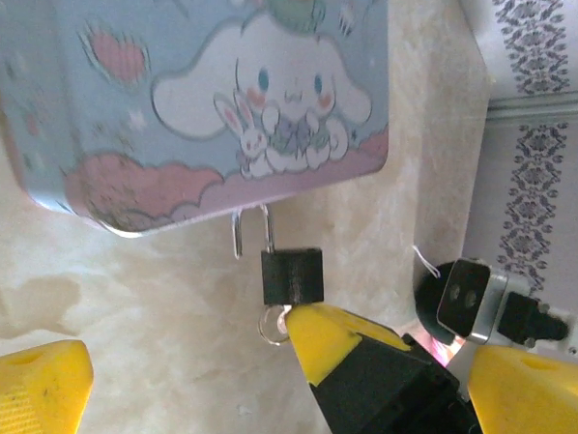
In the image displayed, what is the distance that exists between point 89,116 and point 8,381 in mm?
68

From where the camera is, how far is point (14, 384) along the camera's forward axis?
2.64 inches

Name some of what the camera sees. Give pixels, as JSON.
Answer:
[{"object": "key", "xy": [272, 326]}]

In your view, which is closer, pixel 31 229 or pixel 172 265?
pixel 31 229

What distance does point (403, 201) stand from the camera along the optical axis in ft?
1.401

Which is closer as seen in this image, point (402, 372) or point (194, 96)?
point (194, 96)

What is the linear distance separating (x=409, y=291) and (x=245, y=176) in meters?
0.374

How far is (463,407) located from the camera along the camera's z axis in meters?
0.183

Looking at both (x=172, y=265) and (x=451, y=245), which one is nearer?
(x=172, y=265)

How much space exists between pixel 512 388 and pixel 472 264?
151mm

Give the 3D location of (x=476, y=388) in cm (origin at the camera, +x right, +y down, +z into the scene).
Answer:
(4.6, 4.2, 9.3)

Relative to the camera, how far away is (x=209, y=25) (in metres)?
0.125

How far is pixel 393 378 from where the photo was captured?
178 mm

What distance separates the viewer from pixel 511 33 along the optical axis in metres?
0.540

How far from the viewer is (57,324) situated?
0.163 metres

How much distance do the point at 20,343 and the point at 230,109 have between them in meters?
0.130

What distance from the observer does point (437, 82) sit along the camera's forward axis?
18.44 inches

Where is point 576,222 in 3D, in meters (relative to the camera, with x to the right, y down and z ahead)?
(0.448, 0.009, 0.600)
